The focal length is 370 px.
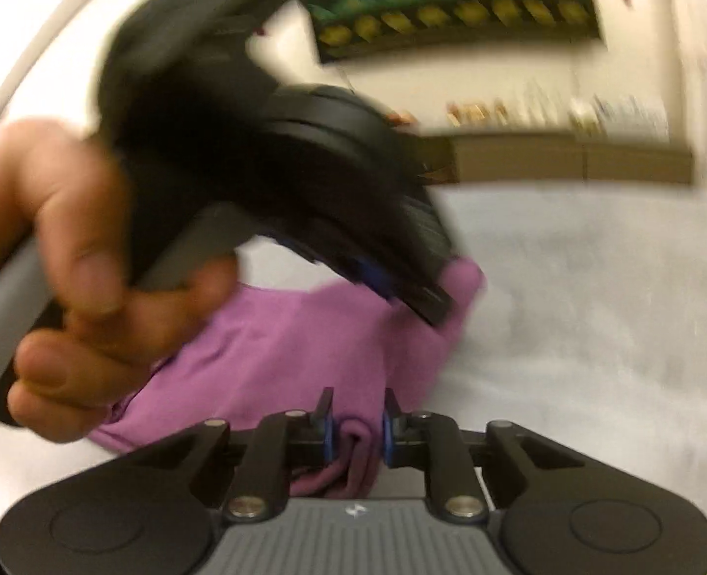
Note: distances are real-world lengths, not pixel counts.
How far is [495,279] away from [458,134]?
4.155 feet

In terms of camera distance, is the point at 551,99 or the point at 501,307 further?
the point at 551,99

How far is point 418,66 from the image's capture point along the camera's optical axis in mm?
1564

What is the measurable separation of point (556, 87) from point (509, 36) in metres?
0.338

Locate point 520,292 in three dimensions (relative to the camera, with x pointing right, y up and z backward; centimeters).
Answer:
(14.4, -0.2, -29.6)

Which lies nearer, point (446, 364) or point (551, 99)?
point (446, 364)

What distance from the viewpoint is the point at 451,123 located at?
164.9 centimetres

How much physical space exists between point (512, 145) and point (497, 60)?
1.740 feet

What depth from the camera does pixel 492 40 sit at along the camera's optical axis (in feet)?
4.296

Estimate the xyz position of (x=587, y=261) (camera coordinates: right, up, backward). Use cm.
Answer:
(23.5, 3.1, -31.7)

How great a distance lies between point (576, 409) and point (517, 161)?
140.6cm

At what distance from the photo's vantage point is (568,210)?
436mm

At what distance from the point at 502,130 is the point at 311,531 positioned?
1.555 metres

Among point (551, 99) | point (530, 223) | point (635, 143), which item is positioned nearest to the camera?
point (530, 223)

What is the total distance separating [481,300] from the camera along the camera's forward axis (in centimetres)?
29.8

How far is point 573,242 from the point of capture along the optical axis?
1.172 feet

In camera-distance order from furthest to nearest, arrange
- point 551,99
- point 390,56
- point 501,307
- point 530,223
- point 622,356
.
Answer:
point 390,56 → point 551,99 → point 530,223 → point 501,307 → point 622,356

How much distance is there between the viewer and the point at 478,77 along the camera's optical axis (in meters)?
1.502

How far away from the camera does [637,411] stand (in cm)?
16.2

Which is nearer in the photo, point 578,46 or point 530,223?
point 530,223

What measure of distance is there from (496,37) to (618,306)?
5.307 feet

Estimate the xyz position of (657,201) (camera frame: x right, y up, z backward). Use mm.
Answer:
(480, 152, -425)

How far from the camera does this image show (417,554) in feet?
0.146
